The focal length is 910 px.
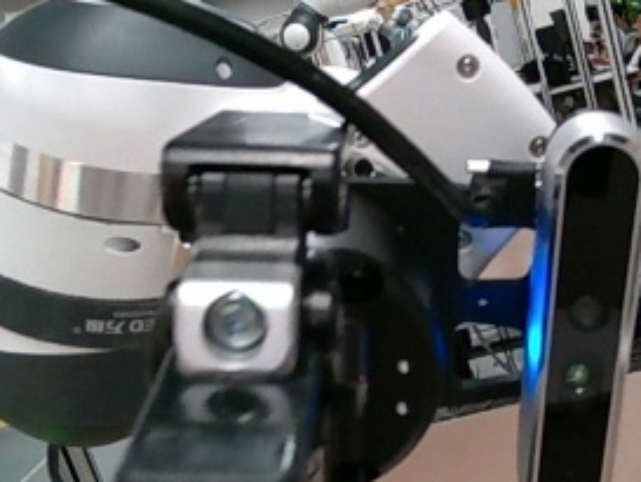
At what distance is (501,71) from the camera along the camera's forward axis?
24.0 cm

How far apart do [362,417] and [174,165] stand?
0.083 meters

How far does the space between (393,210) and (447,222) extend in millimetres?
13

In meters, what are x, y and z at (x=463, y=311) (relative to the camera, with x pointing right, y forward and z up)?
(0.036, 0.225, -0.018)

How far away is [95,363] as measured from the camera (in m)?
0.269

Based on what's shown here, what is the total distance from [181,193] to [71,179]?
0.116m

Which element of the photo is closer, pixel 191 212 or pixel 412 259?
pixel 191 212

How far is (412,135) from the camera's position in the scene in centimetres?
23.4

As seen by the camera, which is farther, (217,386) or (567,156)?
(567,156)

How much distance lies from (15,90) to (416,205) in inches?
4.32

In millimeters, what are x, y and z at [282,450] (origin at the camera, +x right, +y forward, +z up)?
(-5, 122, -28)

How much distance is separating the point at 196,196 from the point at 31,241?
0.439 feet

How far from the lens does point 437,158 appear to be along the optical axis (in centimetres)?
23.4

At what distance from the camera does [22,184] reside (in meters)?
0.255

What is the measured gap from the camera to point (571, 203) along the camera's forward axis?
16.4 centimetres

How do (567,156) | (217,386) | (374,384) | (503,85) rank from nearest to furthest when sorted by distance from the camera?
(217,386) → (567,156) → (374,384) → (503,85)

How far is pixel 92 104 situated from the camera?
0.242 metres

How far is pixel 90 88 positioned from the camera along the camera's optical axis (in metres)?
0.241

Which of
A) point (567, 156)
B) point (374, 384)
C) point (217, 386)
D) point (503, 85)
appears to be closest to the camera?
point (217, 386)

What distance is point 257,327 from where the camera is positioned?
0.129 meters

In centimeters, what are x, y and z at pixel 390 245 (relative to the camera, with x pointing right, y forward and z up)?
(1.7, 21.8, -0.1)

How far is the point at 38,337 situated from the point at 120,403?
30 millimetres

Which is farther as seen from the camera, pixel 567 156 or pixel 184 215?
pixel 567 156
